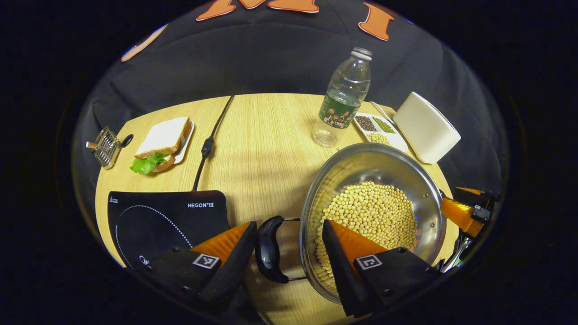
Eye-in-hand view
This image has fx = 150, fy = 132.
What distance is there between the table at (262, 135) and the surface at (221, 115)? 11.7 cm
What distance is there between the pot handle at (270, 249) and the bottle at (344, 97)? 24.5 cm
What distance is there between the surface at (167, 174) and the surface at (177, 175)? 2.7 cm
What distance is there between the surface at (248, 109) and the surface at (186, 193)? 27.5 cm
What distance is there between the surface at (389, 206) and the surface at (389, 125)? 30.2 cm
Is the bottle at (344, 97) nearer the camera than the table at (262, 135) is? yes
